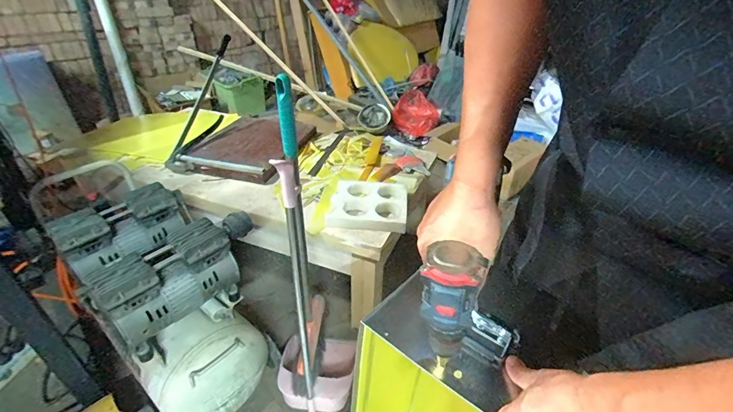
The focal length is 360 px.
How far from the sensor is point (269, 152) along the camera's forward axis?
1.43 m

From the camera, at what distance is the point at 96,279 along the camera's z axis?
0.69 metres

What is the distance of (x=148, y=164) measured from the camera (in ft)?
4.75

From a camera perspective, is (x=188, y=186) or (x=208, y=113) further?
(x=208, y=113)

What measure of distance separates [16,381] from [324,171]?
115.7 centimetres

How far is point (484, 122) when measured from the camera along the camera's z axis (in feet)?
1.20

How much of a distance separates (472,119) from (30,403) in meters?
1.52

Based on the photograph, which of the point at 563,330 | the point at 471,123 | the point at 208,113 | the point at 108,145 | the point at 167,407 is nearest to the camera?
the point at 471,123

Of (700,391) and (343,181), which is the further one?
(343,181)

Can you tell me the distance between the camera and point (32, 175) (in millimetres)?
1789

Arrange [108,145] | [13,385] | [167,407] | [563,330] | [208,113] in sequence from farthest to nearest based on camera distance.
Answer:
[208,113]
[108,145]
[13,385]
[167,407]
[563,330]

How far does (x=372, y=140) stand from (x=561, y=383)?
4.525ft

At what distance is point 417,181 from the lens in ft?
4.38

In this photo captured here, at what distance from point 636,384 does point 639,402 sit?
0.02 metres

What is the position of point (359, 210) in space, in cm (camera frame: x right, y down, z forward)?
(-2.1, 1.4, 114.4)

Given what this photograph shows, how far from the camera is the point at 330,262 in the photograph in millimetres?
1177

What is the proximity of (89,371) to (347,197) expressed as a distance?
93.8 centimetres

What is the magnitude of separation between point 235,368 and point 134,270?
329 millimetres

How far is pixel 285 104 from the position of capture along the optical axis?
21.96 inches

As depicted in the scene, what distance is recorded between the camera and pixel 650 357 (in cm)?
31.0

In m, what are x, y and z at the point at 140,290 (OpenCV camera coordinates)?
(-0.447, 0.167, 0.721)

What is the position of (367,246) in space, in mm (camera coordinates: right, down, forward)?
(4, 117, 1052)

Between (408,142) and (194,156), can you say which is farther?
(408,142)
